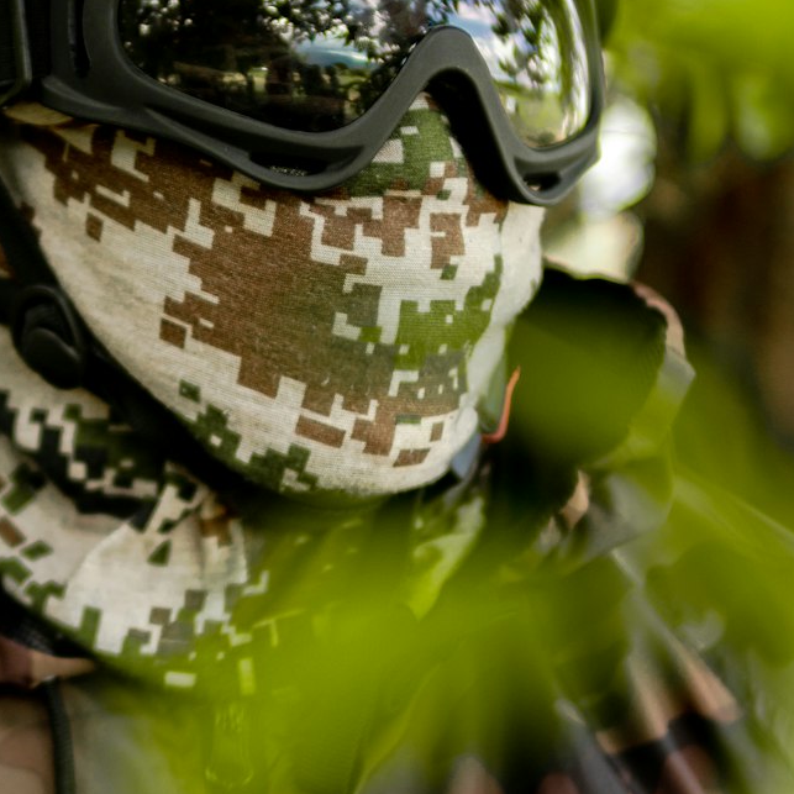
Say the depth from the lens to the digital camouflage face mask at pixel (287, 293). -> 48.7 centimetres
